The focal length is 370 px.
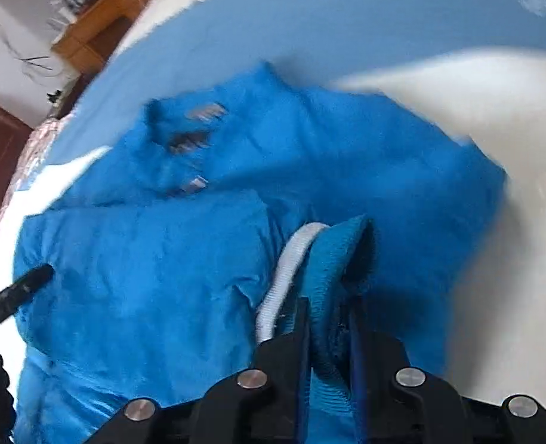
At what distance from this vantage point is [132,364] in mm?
195

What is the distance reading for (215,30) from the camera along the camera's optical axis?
0.460 m

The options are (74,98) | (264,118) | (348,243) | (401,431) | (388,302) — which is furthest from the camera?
(74,98)

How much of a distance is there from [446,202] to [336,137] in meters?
0.098

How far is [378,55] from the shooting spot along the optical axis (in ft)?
0.899

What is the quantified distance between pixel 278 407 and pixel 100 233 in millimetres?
241

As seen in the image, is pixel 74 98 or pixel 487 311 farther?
pixel 74 98

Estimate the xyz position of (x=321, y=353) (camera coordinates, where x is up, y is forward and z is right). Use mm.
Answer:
(-40, 105, 14)

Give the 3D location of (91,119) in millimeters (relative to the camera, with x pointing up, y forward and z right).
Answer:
(172, 566, -322)

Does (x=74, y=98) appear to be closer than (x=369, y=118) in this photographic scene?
No

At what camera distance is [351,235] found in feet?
0.393

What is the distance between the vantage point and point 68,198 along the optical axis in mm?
422

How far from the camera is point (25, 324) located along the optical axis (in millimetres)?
282

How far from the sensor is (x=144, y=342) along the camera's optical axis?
0.640ft

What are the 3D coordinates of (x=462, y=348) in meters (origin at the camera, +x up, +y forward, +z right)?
(-0.065, 0.159, 0.094)

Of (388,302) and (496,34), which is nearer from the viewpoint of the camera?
(388,302)

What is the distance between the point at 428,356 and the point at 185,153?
26.7 cm

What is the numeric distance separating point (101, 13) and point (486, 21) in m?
2.686

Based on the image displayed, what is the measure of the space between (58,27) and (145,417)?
3.397m

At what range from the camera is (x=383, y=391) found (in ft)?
0.232

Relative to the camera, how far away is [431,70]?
9.41 inches

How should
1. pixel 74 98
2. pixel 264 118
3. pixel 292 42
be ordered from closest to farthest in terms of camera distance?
pixel 264 118
pixel 292 42
pixel 74 98

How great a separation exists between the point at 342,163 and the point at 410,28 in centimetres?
16.0
